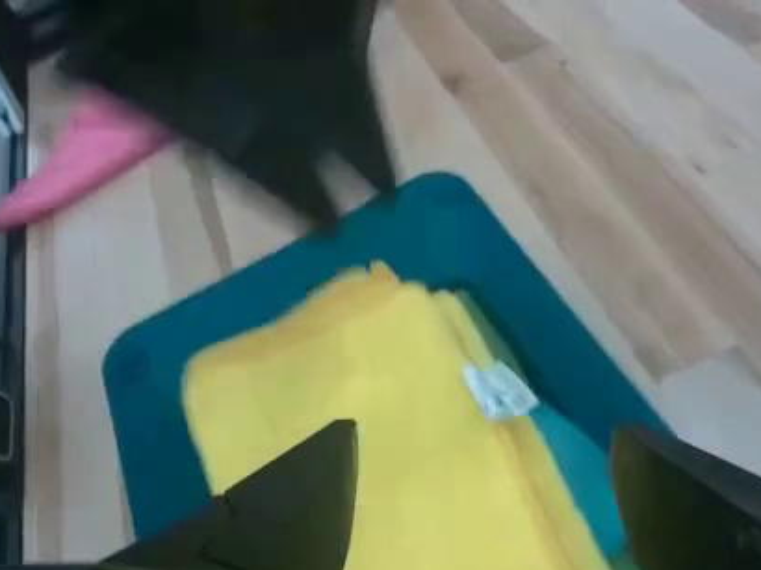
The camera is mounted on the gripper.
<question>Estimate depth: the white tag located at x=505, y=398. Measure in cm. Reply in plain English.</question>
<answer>The camera sees the white tag located at x=505, y=398 at a depth of 20.2 cm.</answer>
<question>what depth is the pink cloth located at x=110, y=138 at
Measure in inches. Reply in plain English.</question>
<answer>Relative to the camera, the pink cloth located at x=110, y=138 sits at a depth of 18.1 in.</answer>
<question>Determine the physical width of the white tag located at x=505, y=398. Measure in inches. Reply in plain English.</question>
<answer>The white tag located at x=505, y=398 is roughly 0.8 in across.</answer>
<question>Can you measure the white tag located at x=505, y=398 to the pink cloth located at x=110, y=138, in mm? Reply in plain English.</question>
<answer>Going straight from the white tag located at x=505, y=398 to the pink cloth located at x=110, y=138 covers 410 mm.</answer>
